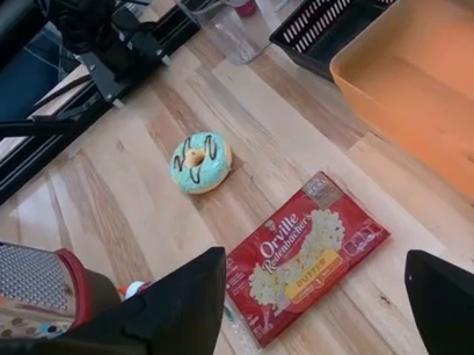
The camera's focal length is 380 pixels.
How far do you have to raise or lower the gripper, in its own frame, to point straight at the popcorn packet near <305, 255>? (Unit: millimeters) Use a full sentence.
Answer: The up/down move of the end effector in its own frame that lines it up with the popcorn packet near <305, 255> is 126 mm down.
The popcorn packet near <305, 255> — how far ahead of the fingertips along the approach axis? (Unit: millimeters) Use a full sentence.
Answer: Along the gripper's pointing direction, the popcorn packet near <305, 255> lies ahead of the fingertips by 233 mm.
